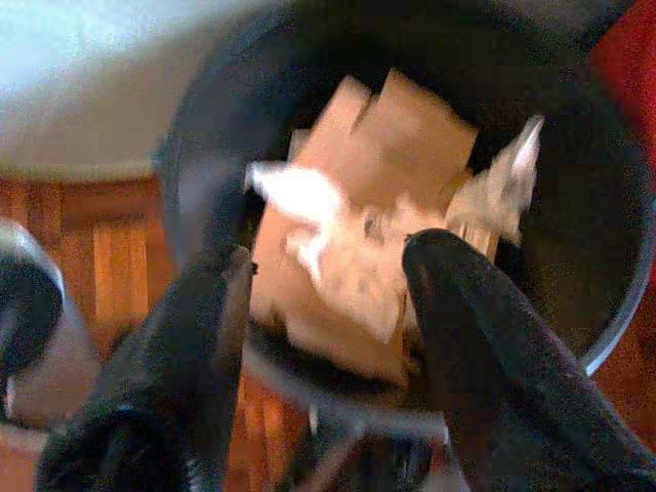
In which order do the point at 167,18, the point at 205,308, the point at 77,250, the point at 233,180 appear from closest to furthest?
the point at 205,308, the point at 167,18, the point at 233,180, the point at 77,250

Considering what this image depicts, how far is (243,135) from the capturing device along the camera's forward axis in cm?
33.1

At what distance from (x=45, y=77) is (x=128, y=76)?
6.2 centimetres

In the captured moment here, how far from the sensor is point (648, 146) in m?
0.246

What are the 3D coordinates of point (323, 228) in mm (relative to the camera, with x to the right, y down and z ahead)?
(-3, -15, 379)

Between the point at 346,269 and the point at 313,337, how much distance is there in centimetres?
7.0

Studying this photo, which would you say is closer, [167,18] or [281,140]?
[167,18]

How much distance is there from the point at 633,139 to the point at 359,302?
0.232 m

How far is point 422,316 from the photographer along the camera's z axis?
0.297 feet

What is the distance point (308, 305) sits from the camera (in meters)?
0.363

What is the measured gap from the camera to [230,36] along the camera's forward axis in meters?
0.291

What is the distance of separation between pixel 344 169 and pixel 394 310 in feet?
0.442

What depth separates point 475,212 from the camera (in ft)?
1.148

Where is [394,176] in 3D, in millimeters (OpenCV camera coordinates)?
(59, -60, 365)

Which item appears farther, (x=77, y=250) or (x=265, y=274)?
(x=77, y=250)

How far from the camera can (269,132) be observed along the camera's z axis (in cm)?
35.2

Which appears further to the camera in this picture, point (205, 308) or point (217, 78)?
point (217, 78)

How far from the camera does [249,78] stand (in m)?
0.295

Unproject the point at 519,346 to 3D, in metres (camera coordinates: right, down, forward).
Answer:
(0.028, 0.015, 0.060)

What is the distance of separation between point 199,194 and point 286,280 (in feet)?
0.367

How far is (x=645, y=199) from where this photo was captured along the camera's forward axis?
247 millimetres

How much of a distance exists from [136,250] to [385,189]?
39.2 centimetres

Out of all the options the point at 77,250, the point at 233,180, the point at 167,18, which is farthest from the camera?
the point at 77,250
